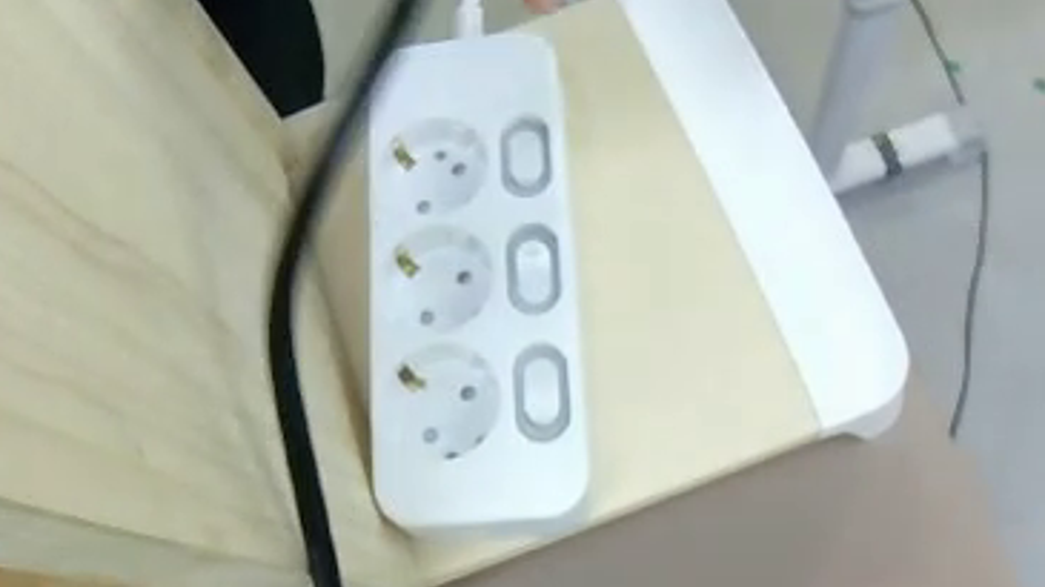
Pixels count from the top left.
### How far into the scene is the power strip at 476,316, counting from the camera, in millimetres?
339 millimetres

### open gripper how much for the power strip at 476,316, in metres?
0.071 metres

